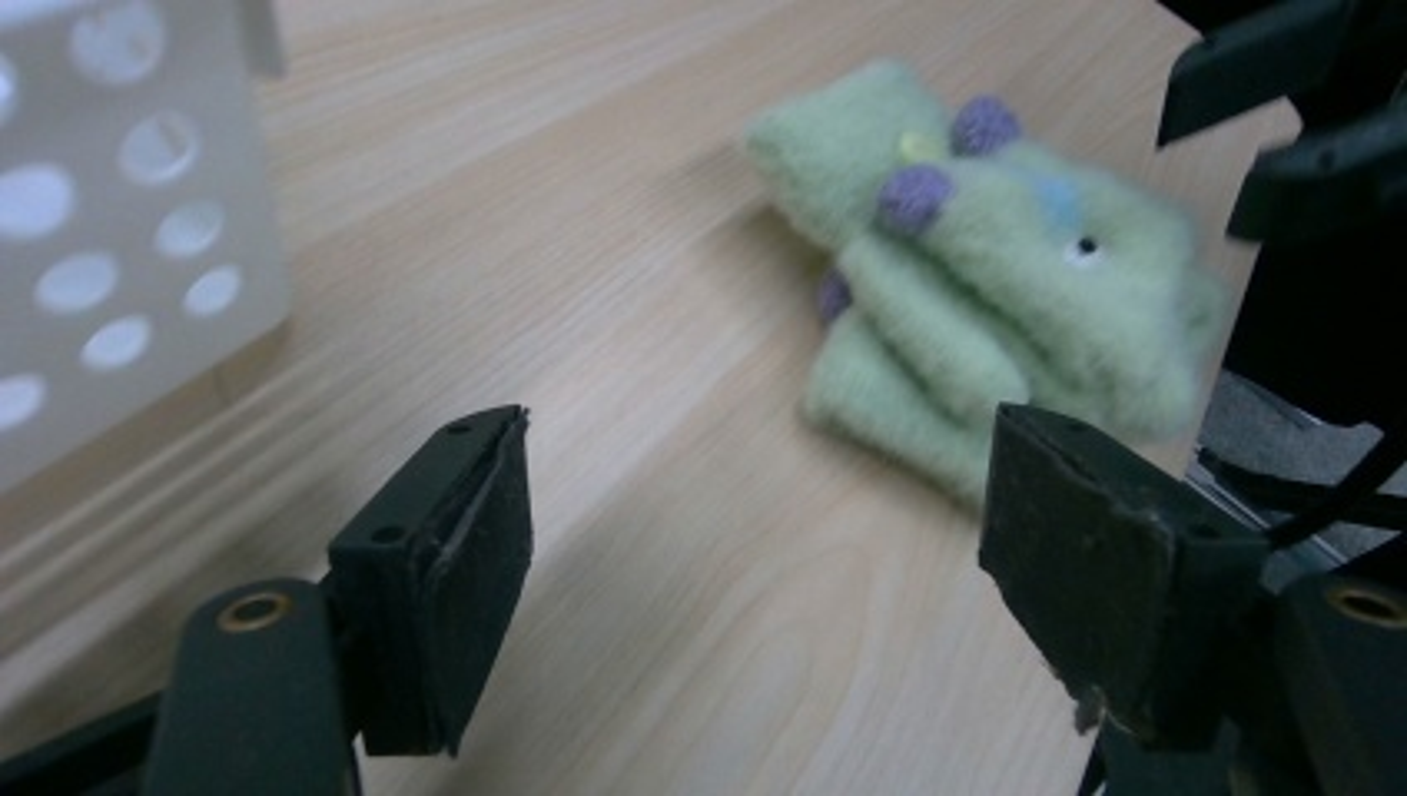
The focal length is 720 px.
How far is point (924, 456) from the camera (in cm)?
15.9
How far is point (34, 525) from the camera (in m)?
0.11
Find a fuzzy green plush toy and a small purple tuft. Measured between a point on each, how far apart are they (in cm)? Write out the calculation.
Fuzzy green plush toy: at (1017, 290), depth: about 14.9 cm
Small purple tuft: at (983, 124), depth: about 16.9 cm
Gap in the image plane: about 4.2 cm
Depth gap = 16.9 - 14.9 = 2.0 cm
Distance = sqrt(gap in the image plane^2 + depth gap^2) = sqrt(4.2^2 + 2.0^2) = 4.7 cm
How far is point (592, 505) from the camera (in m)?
0.14
